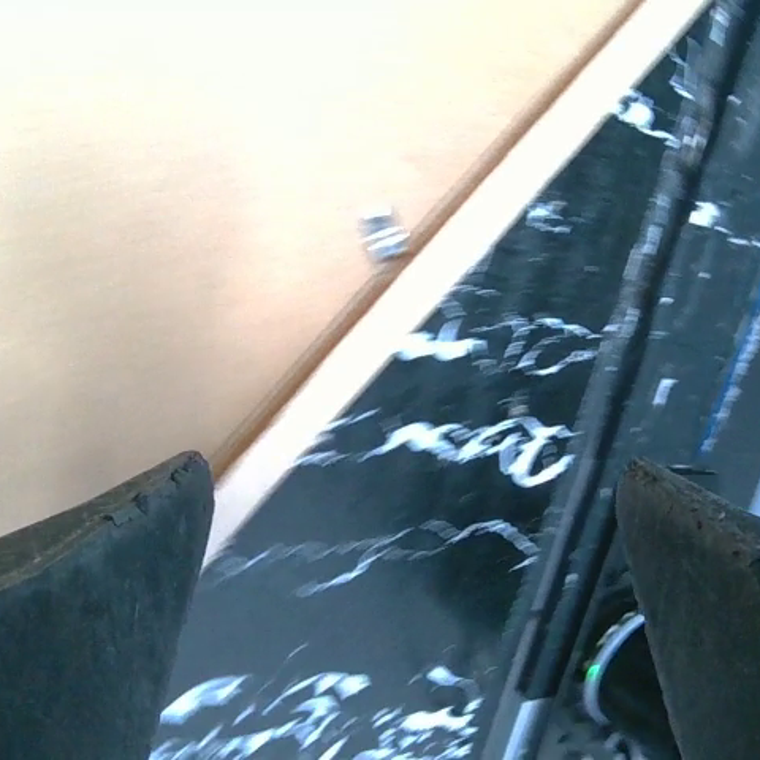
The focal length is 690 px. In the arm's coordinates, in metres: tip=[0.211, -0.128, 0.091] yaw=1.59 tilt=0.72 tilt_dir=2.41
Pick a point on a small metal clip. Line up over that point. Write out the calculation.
Small metal clip: at (387, 236)
Going straight down, the gripper lands at: (302, 378)
Gap right in the image ≈ 0.028 m
Gap up in the image ≈ 0.039 m
Image right, in the arm's axes = (cos(yaw), sin(yaw)) = (cos(1.59), sin(1.59)) = (-0.019, 1.000)
Image up, in the arm's axes = (-sin(yaw), cos(yaw)) = (-1.000, -0.019)
Move = gap right × image right + gap up × image up = 0.028 × (-0.019, 1.000) + 0.039 × (-1.000, -0.019) = (-0.040, 0.027) m
Goal = tip + move = (0.211, -0.128) + (-0.040, 0.027) = (0.171, -0.101) m
Distance to move = √((-0.040)² + 0.027²) = 0.048 m
Lined up before moving (within 0.02 m)? 0.048 ≥ 0.02, so no
